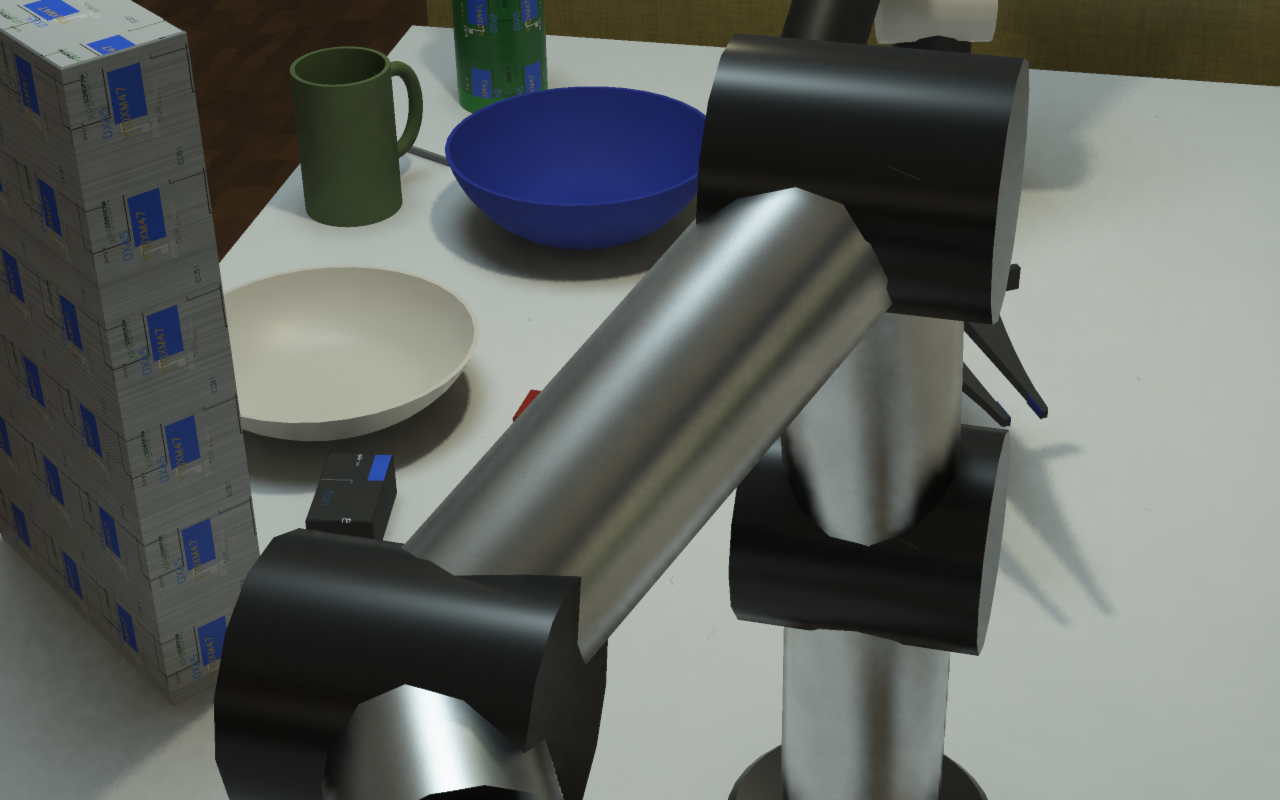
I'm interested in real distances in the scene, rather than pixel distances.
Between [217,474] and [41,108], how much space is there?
0.637 feet

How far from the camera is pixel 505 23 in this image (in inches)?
61.75

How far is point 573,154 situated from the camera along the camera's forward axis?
1508 mm

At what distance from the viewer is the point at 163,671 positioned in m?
1.04

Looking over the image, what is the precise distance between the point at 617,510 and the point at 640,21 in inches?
47.07

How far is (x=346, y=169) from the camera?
144.1 cm

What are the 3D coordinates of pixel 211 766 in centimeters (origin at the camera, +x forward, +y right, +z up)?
(100.8, -19.8, -17.0)

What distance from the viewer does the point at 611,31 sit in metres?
1.80

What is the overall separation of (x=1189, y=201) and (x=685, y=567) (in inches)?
20.98

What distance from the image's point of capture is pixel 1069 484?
3.899ft

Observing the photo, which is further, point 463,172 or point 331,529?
point 463,172

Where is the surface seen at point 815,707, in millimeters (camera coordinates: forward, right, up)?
(861, 69, -122)

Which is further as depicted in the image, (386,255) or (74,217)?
(386,255)

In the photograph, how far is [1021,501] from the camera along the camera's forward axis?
1.18 metres

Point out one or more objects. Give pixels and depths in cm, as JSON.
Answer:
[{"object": "mug", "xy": [351, 133], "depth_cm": 142.8}, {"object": "box", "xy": [354, 496], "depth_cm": 114.7}]

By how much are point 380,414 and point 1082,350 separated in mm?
425

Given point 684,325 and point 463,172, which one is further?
point 463,172

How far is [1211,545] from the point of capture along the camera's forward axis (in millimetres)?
1138
